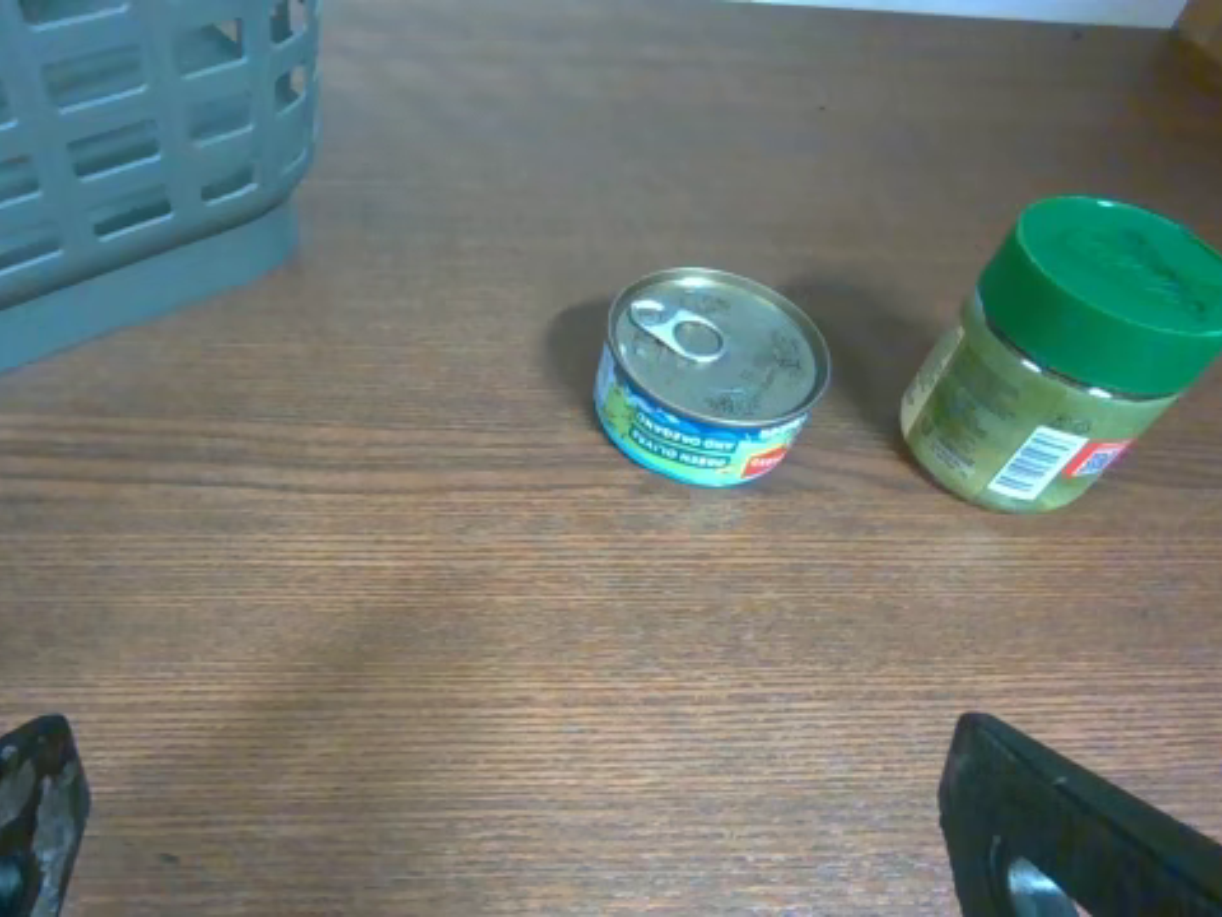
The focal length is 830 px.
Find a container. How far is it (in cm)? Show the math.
Location: (1106, 309)
Endpoints: (982, 276), (1143, 427)
Span in the image = √((1143 − 982)² + (427 − 276)²) = 221 px
True span ≈ 6.4 cm
Distance = focal length × true span ÷ span in the image = 830 × 6.4 ÷ 221 = 24.0 cm
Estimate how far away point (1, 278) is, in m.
0.253
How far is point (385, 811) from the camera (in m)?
0.203
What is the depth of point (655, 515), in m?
0.268
